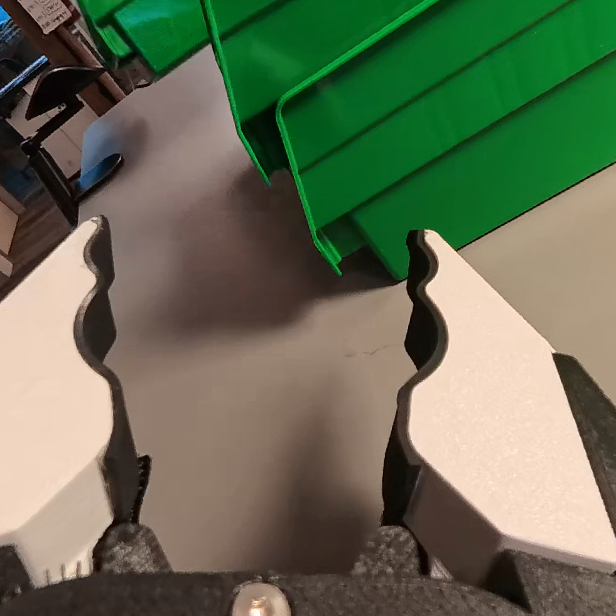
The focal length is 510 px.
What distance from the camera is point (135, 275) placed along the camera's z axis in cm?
35.3

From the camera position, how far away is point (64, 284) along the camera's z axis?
0.098m

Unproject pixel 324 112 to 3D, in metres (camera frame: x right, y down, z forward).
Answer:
(0.004, -0.061, 0.154)

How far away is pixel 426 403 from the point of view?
0.083 meters

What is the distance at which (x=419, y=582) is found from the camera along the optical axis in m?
0.057

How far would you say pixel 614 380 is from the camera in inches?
6.31

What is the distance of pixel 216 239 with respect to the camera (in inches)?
12.89

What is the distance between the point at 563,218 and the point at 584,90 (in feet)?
0.157

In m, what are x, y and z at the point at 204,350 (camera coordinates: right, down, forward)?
(-0.056, 0.021, 0.261)

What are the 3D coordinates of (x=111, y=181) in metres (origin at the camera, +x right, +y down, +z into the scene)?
(-0.214, -0.137, 0.514)

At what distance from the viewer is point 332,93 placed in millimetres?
150

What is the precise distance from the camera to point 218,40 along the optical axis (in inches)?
5.13

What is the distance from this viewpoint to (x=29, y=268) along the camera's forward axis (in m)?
3.055
